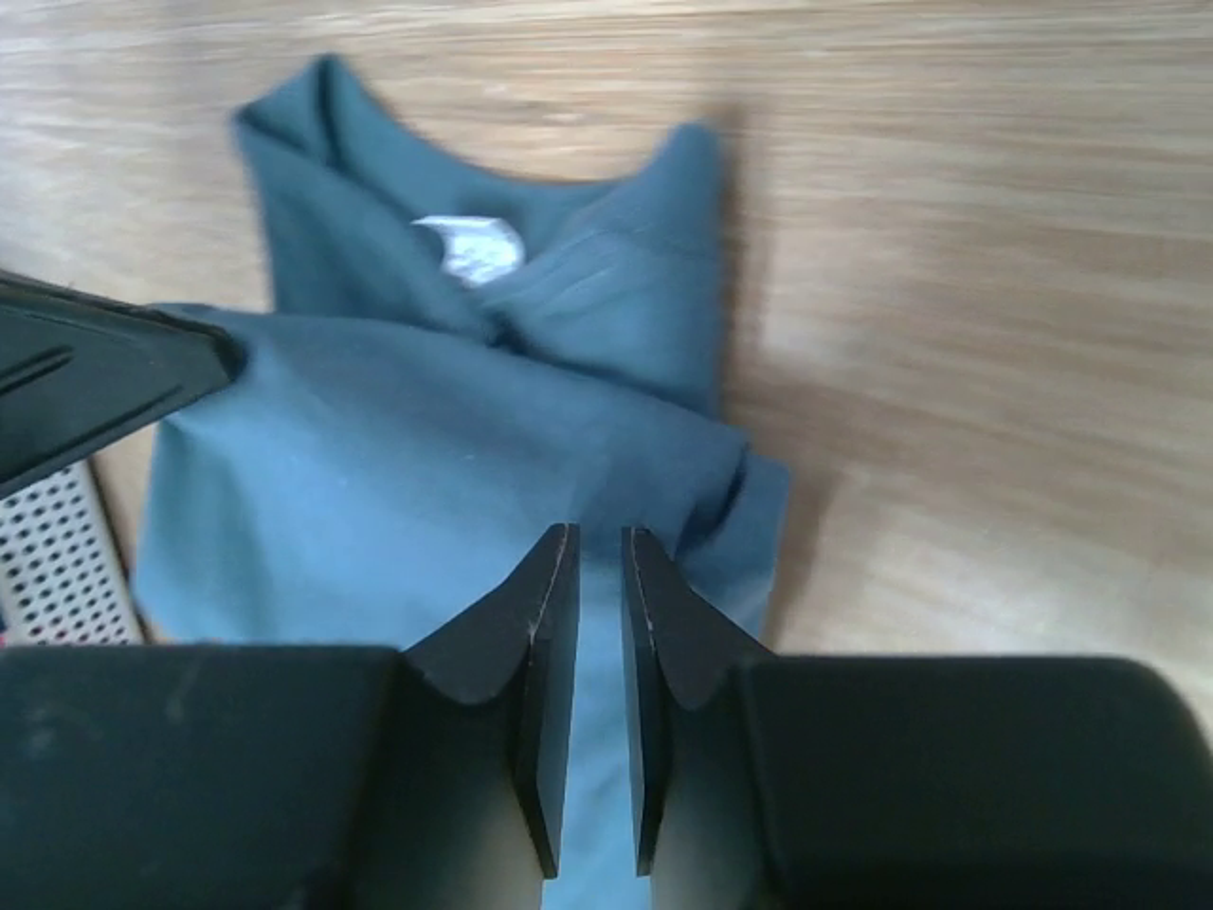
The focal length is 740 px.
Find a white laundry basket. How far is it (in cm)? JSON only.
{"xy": [65, 596], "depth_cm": 51.5}
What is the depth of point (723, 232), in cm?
15.7
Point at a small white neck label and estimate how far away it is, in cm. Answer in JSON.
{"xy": [482, 247], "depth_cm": 18.7}
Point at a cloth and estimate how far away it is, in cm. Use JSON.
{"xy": [414, 418], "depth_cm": 18.3}
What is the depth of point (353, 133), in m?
0.218
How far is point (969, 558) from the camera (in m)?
0.146
